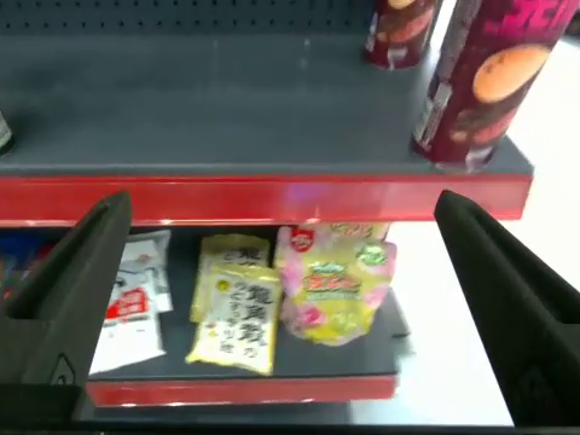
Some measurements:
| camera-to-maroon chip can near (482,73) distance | 27.6cm. |
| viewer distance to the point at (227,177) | 30.8cm. |
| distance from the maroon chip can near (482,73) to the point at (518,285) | 22.9cm. |
